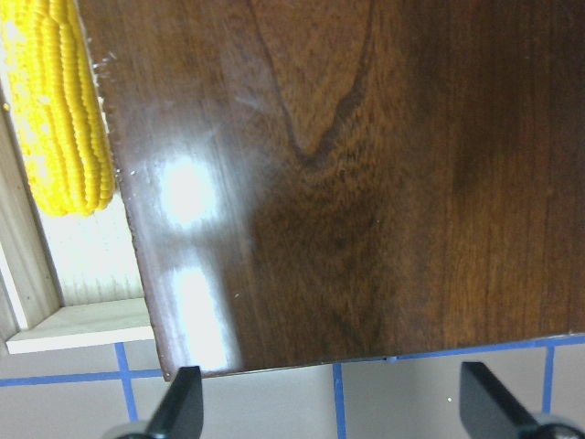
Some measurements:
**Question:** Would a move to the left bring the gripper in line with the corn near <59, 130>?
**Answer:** yes

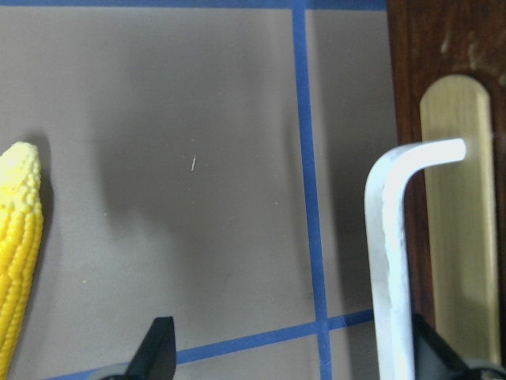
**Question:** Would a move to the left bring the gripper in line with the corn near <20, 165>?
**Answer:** yes

